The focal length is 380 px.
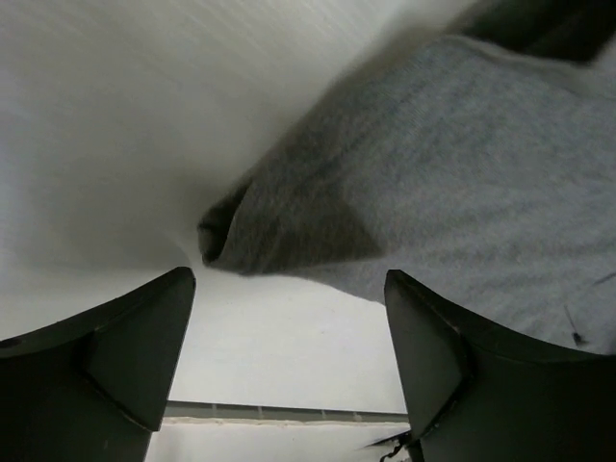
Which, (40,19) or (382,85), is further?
(382,85)

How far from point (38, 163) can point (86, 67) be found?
35 millimetres

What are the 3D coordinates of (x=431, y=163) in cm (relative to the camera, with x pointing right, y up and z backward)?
(4.6, 2.5, -13.3)

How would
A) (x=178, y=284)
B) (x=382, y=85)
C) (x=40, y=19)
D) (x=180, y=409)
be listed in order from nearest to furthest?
(x=40, y=19)
(x=382, y=85)
(x=178, y=284)
(x=180, y=409)

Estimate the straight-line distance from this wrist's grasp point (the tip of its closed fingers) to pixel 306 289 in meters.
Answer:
0.039

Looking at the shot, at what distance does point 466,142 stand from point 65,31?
0.388ft

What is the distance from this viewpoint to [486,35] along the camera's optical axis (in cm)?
10.2

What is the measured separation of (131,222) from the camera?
0.424 feet

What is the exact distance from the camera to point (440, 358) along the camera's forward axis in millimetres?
87

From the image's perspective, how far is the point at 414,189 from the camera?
0.142m

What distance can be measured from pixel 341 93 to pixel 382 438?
57.6cm

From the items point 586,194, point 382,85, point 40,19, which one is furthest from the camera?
point 586,194

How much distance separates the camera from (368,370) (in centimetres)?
30.8

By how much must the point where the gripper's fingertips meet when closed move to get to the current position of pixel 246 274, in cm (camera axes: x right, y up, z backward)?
(-1.8, -0.1, -1.6)

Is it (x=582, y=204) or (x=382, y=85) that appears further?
(x=582, y=204)

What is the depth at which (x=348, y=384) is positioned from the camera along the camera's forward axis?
0.332 metres

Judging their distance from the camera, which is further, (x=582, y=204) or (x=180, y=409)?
(x=180, y=409)

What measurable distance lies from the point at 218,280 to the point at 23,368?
0.106 meters

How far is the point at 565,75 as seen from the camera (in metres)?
0.114

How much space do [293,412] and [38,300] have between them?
287 mm

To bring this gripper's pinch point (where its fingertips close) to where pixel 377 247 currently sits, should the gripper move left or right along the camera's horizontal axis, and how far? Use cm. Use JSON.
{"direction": "right", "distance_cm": 3.9}

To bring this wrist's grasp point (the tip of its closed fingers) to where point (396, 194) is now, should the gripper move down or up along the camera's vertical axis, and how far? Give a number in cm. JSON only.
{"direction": "up", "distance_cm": 3.2}

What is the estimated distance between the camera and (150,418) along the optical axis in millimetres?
109

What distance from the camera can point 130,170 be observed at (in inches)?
4.42

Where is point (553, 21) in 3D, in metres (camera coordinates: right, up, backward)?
(0.068, 0.058, -0.101)

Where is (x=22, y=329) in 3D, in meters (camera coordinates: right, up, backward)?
(-0.125, -0.043, -0.168)

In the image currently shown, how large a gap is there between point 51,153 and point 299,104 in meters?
0.070
